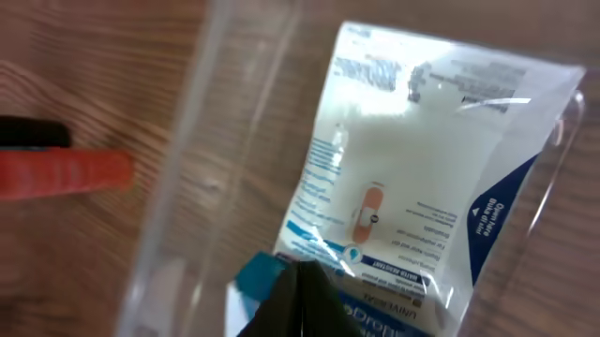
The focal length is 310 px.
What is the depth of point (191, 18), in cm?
19.2
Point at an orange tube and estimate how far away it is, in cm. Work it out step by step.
Position in the image: (52, 171)
Edge pixels: (65, 149), (67, 193)
Size in the image = √((67 - 65)² + (193 - 149)²) = 44 px
Physical size ≈ 2.5 cm
Depth = focal length · physical size / size in the image = 310 · 2.5 / 44 = 17.6 cm
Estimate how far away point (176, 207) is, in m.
0.201
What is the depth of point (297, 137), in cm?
17.3
